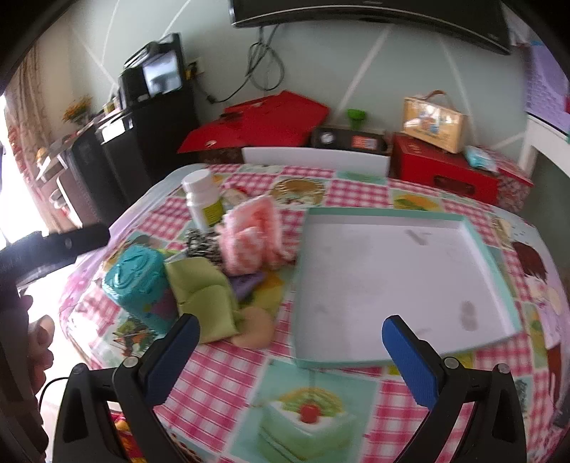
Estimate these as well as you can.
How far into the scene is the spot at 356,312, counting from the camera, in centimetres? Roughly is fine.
23
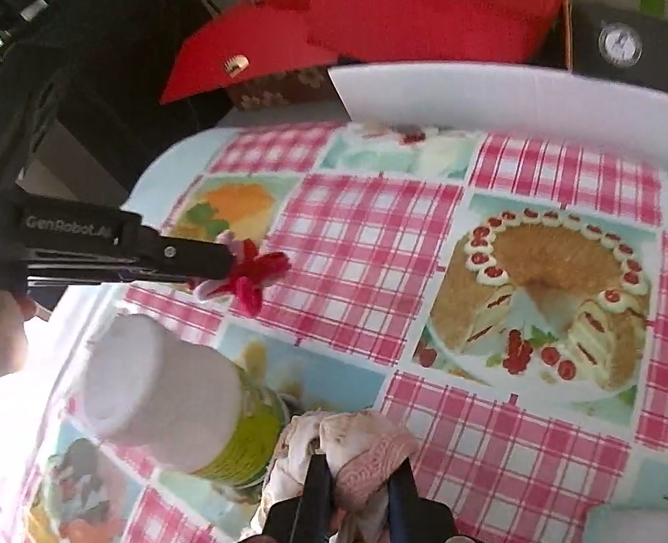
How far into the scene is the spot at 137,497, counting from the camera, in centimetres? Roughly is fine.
22
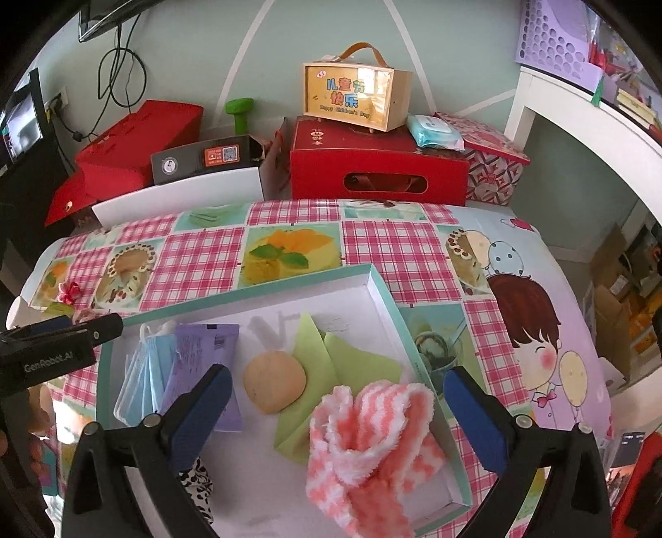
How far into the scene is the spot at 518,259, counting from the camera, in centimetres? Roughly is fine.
28
